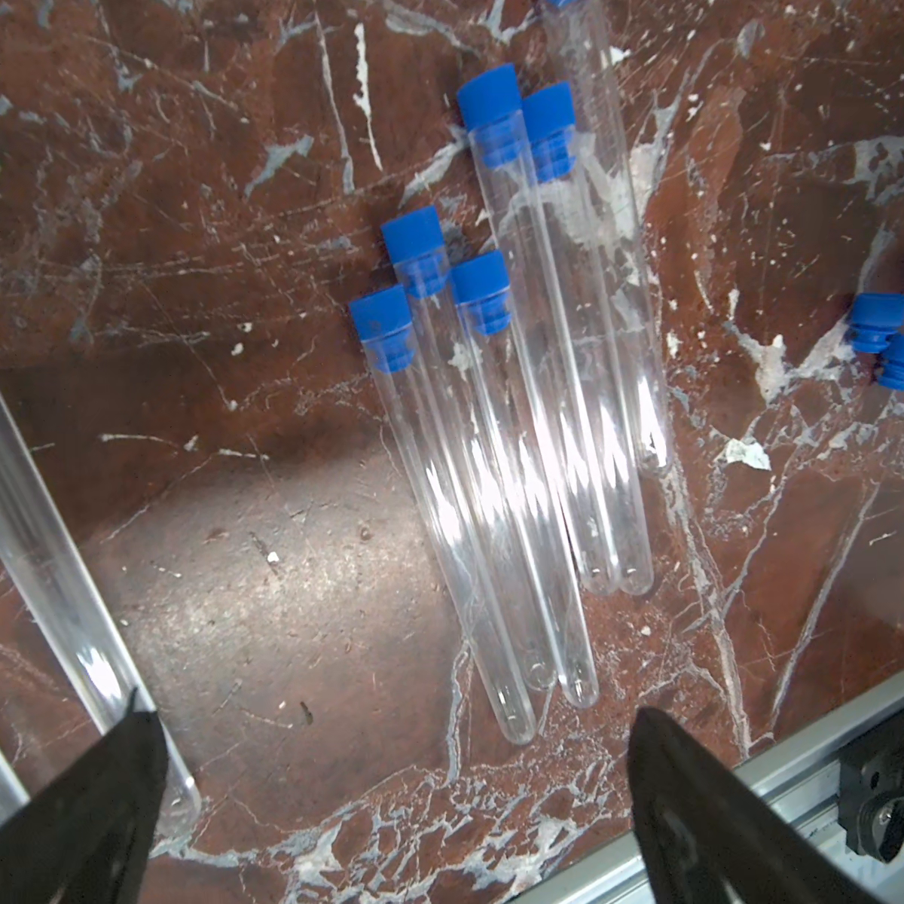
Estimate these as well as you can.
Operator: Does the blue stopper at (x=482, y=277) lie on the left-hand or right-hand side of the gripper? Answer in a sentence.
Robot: Aligning the TCP with the blue stopper at (x=482, y=277) requires a shift to the right.
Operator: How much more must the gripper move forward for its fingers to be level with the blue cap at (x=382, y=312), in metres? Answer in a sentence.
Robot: Measured along the approach axis, the fingertips are short of the blue cap at (x=382, y=312) by 0.072 metres.
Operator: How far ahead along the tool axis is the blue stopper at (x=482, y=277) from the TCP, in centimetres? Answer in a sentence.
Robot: Depth-wise, along the approach, the blue stopper at (x=482, y=277) lies in front of the fingers by 8.5 centimetres.
